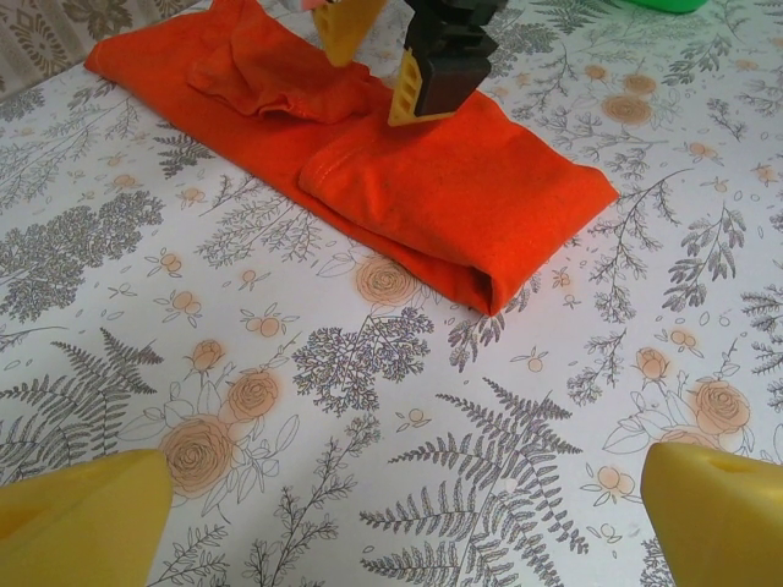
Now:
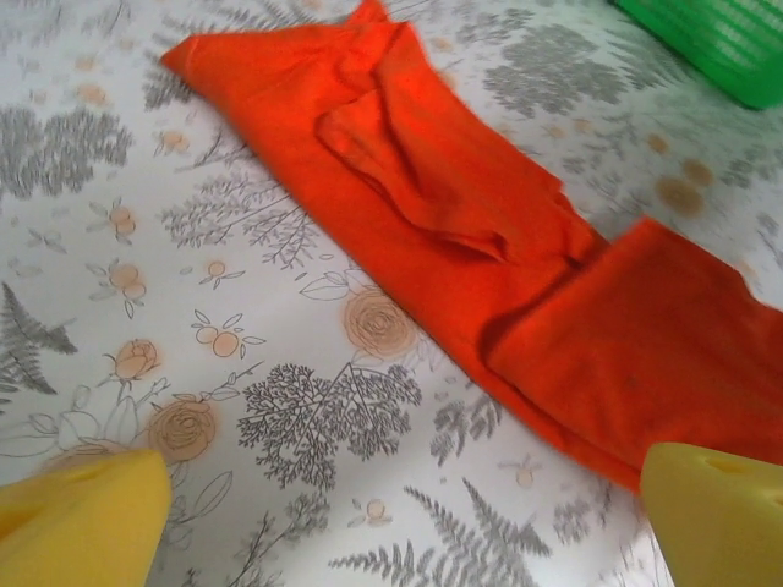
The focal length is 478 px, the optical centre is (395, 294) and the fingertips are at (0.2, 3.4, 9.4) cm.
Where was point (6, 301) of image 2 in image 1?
[106, 339]
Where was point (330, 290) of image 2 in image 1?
[340, 267]
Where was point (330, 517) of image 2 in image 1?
[382, 429]
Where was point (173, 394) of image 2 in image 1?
[239, 371]
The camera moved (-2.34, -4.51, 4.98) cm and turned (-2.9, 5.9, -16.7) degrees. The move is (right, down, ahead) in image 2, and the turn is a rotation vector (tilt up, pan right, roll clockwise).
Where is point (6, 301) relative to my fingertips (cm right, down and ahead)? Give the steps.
Same point in image 1: (106, 339)
Lens distortion: small
Corrected for the turn = (106, 339) rotated by (2.9, -5.9, 16.7) degrees = (37, 219)
Shift in y = 219 − 301 = -82 px
Pixels from centre = 219 − 294 = -75 px
Depth = (focal length × move down − pixels from centre × move ahead) ÷ shift = (478 × (-4.51) − (-75) × 4.98) ÷ (-82) = (-2155.78 − (-373.5)) ÷ (-82) = -1782.28 ÷ (-82) = 21.7 cm
Right of the camera ≈ -17.9 cm
Down from the camera ≈ 0.3 cm
From the fingertips = (right, down, depth) − fingertips = (-17.9, 0.3, 21.7) − (0.2, 3.4, 9.4) = (-18.1, -3.1, 12.3) cm
Would the fingertips close on that exact spot? no
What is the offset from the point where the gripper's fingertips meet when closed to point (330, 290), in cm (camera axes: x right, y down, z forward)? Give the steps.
Same point in image 1: (340, 267)
Lens distortion: small
Corrected for the turn = (340, 267) rotated by (2.9, -5.9, 16.7) degrees = (304, 220)
Shift in y = 220 − 290 = -70 px
Pixels from centre = 220 − 294 = -74 px
Depth = (focal length × move down − pixels from centre × move ahead) ÷ shift = (478 × (-4.51) − (-74) × 4.98) ÷ (-70) = (-2155.78 − (-368.52)) ÷ (-70) = -1787.26 ÷ (-70) = 25.5 cm
Right of the camera = (x − centre x) × depth ÷ focal length = (330 − 395) × 25.5 ÷ 478 = -3.5 cm
Down from the camera = (y − centre y) × depth ÷ focal length = (290 − 294) × 25.5 ÷ 478 = -0.2 cm
From the fingertips = (right, down, depth) − fingertips = (-3.5, -0.2, 25.5) − (0.2, 3.4, 9.4) = (-3.7, -3.6, 16.1) cm
Would the fingertips close on that exact spot? no
